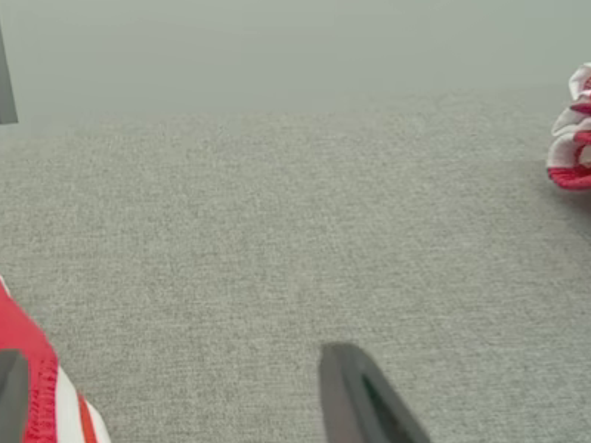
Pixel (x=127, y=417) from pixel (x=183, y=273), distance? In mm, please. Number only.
79

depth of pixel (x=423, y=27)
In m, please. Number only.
0.775

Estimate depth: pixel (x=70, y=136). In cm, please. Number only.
41.0

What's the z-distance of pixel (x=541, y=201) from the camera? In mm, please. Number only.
352

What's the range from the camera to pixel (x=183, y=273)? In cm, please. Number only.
28.4

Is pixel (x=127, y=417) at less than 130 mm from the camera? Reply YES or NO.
NO

